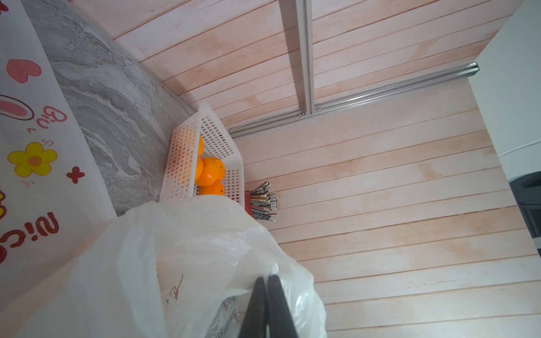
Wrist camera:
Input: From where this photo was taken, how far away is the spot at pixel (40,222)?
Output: Looks like 23.3 cm.
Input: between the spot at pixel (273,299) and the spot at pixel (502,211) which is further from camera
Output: The spot at pixel (502,211) is deeper.
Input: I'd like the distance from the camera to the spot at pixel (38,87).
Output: About 25.7 cm from the camera.
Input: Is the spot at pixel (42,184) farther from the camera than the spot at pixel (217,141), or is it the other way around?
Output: The spot at pixel (217,141), it's more distant.
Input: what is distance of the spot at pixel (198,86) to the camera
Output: Maybe 58.2 cm.
